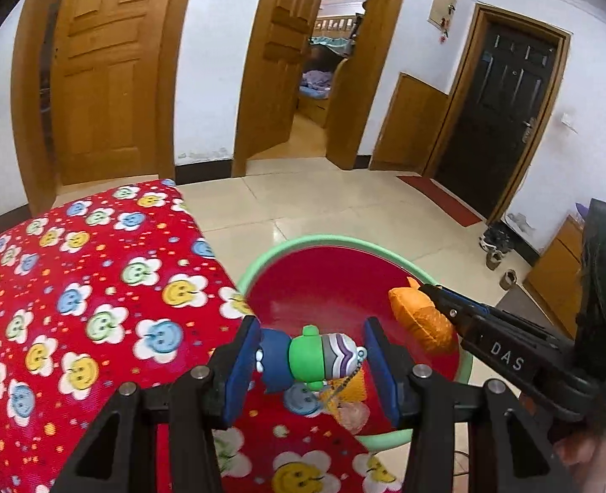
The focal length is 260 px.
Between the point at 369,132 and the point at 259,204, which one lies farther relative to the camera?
the point at 369,132

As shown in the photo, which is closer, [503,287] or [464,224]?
[503,287]

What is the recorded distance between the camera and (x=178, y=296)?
18.8cm

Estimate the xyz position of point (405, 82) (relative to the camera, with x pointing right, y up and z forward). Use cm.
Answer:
(77.4, 128.3, 160.1)

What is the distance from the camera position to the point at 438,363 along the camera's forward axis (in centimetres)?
22.7

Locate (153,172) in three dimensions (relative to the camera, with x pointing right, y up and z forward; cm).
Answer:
(-94.6, 47.0, 140.0)

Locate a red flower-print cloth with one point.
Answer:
(84, 272)

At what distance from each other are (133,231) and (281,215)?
1094mm

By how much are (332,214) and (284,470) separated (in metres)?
1.352

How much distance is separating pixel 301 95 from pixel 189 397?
12.338ft

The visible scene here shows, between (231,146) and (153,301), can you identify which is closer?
(153,301)

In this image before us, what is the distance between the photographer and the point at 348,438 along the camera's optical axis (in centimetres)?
12.9

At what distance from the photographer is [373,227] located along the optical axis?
54.71 inches

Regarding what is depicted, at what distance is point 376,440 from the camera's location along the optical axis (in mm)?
145

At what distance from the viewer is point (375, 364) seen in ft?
0.291

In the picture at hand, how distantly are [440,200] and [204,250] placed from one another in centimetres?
216.9

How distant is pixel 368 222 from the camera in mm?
1422

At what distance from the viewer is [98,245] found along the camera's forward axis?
20.8cm
